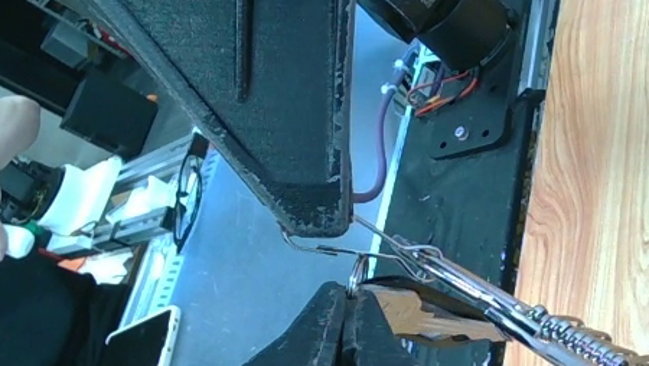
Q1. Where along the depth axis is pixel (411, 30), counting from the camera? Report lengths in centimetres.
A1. 43.7 cm

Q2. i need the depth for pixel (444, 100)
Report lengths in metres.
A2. 0.497 m

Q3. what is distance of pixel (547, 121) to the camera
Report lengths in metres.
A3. 0.417 m

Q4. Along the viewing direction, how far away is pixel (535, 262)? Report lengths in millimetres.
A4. 370 mm

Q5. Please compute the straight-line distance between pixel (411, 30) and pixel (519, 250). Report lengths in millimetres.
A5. 169 mm

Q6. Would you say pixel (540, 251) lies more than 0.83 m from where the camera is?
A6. no

